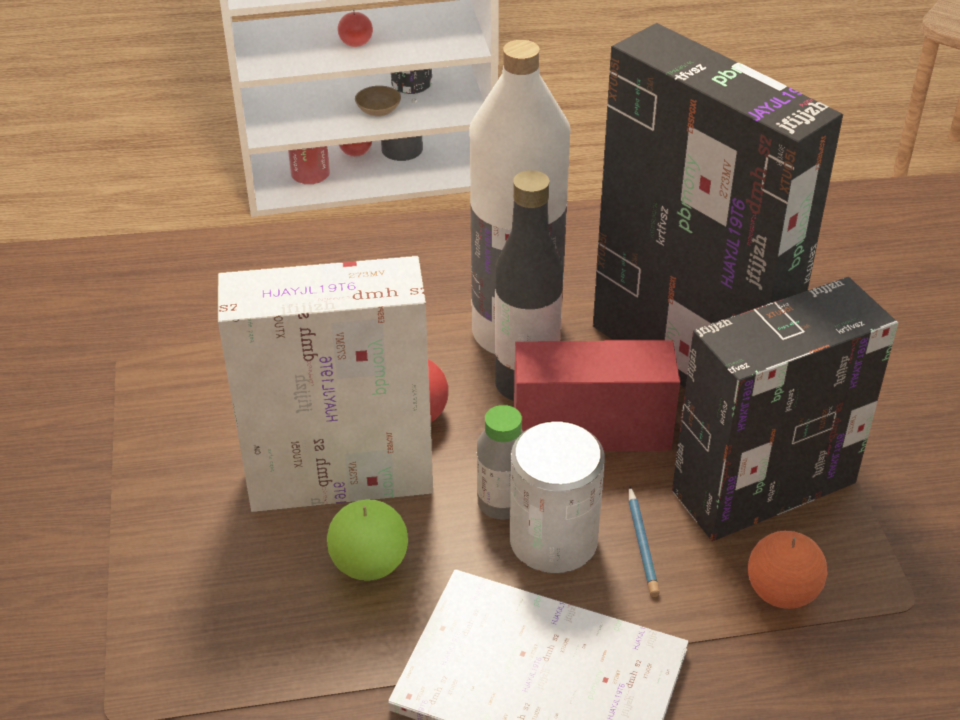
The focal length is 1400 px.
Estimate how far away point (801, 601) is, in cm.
110.1
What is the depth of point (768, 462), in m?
1.14
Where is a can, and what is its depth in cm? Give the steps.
Pixel: (555, 497)
Opposite edges: (555, 573), (558, 423)
Size in pixels = sqrt((558 - 555)**2 + (573 - 423)**2) = 150 px
Actual size ~ 12.5 cm
Depth = focal length * actual size / size in pixels = 1400 * 12.5 / 150 = 116.7 cm
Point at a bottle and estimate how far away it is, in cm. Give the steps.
Pixel: (526, 279)
Opposite edges: (495, 285), (562, 285)
Size in pixels = 562 - 495 = 67 px
Actual size ~ 5.8 cm
Depth = focal length * actual size / size in pixels = 1400 * 5.8 / 67 = 121.2 cm
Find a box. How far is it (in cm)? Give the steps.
Pixel: (329, 381)
Opposite edges: (231, 392), (428, 375)
Size in pixels = sqrt((428 - 231)**2 + (392 - 375)**2) = 198 px
Actual size ~ 15.7 cm
Depth = focal length * actual size / size in pixels = 1400 * 15.7 / 198 = 111.0 cm
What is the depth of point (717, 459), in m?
1.12
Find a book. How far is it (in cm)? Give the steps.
Pixel: (533, 661)
Opposite edges: (420, 639), (664, 714)
Size in pixels = sqrt((664 - 420)**2 + (714 - 639)**2) = 255 px
Actual size ~ 19.6 cm
Depth = focal length * actual size / size in pixels = 1400 * 19.6 / 255 = 107.6 cm
